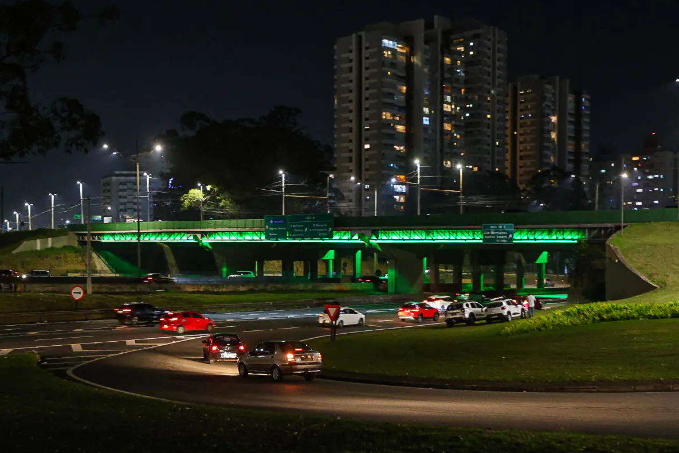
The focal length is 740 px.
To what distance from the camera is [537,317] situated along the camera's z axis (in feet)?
115

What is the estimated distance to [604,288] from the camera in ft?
201

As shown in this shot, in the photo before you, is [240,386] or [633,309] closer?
[240,386]

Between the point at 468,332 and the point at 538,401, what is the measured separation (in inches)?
740

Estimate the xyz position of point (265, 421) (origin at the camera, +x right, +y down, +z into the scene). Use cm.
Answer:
(-135, 356, 1354)

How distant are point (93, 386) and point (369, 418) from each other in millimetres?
10406

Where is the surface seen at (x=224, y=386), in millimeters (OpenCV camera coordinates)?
(-3670, 5085, 23635)

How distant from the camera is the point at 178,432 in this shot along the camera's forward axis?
12.3m

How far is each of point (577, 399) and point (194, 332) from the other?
3217cm

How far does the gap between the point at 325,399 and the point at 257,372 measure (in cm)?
701

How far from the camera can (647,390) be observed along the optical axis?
1972 cm

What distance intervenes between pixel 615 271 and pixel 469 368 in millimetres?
31348

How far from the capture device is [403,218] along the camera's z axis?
76.6m

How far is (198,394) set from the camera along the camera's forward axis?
21.5 m

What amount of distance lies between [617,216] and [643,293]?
15.2 meters

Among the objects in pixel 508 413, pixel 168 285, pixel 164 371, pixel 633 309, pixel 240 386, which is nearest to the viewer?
pixel 508 413

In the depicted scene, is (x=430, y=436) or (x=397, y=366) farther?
(x=397, y=366)

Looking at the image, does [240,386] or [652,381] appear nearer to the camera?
[652,381]

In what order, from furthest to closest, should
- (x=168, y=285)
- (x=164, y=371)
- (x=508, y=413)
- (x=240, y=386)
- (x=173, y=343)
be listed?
(x=168, y=285) > (x=173, y=343) > (x=164, y=371) > (x=240, y=386) > (x=508, y=413)

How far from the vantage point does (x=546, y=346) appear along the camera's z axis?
28059 mm

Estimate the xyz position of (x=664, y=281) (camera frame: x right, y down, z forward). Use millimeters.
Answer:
(20291, 3419, 46375)

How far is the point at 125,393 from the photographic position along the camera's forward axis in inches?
780

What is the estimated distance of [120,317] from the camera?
164ft
